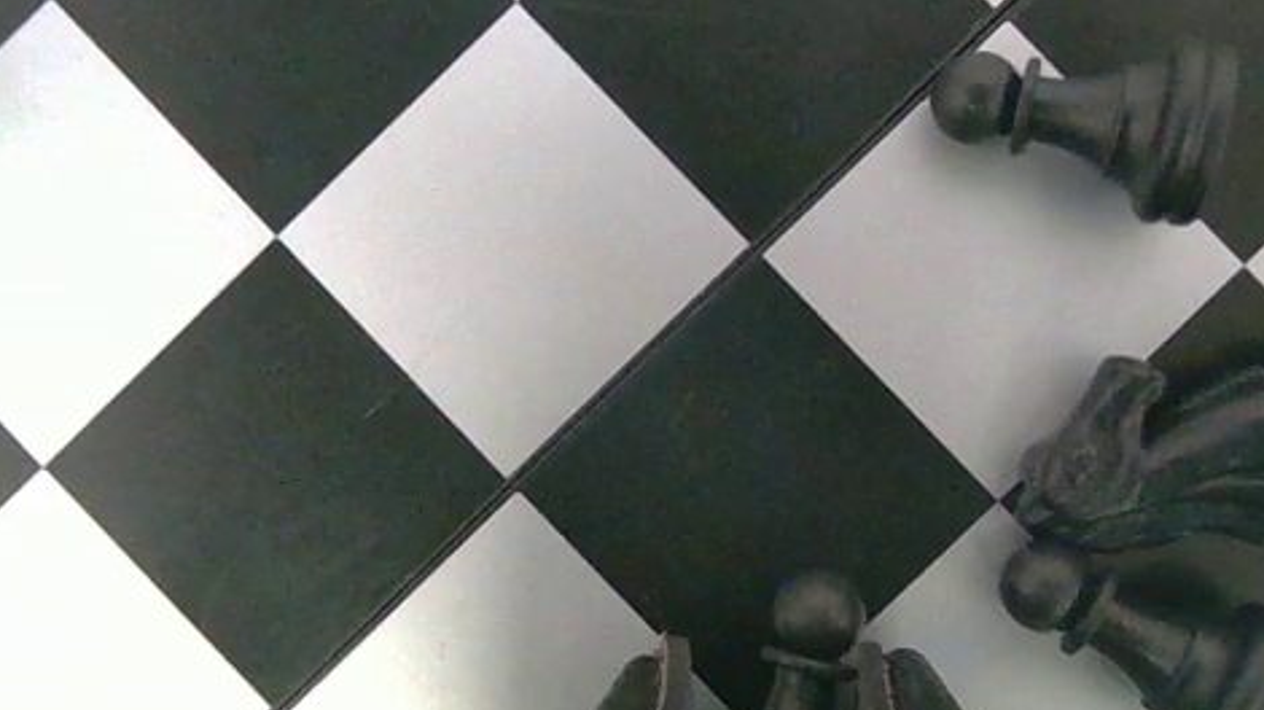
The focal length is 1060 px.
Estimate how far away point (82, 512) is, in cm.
9.9
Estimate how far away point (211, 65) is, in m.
0.098
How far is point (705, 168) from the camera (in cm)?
9.8
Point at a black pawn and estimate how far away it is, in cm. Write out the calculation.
Position in the image: (1149, 125)
Opposite edges: (945, 133), (1227, 133)
Apparent size = 1227 − 945 = 282 px
Actual size ≈ 2.3 cm
Depth = focal length × actual size / apparent size = 1060 × 2.3 / 282 = 8.6 cm
